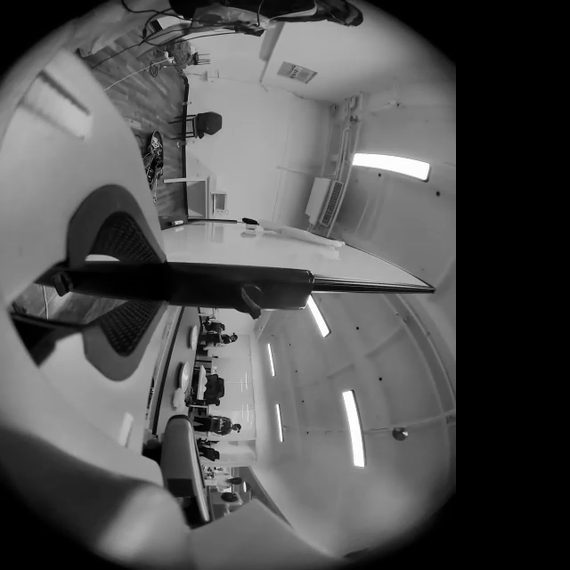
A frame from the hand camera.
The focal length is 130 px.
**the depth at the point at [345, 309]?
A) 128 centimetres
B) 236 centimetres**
B

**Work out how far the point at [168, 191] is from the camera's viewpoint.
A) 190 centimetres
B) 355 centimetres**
A

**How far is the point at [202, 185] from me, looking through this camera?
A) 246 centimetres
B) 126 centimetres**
A

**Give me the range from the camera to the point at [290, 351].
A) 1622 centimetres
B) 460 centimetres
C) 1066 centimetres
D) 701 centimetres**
B

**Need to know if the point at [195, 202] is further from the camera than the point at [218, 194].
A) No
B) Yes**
B

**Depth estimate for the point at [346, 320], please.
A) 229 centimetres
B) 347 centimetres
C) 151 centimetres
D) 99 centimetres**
A

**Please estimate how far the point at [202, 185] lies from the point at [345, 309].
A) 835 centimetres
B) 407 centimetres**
B

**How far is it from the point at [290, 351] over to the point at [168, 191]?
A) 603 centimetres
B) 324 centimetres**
A

